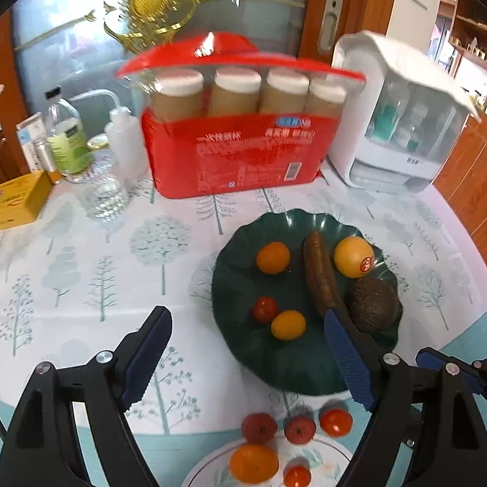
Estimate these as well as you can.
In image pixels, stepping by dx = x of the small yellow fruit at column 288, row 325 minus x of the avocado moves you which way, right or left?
Left.
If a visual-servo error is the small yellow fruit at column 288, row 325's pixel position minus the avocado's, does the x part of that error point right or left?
Left.
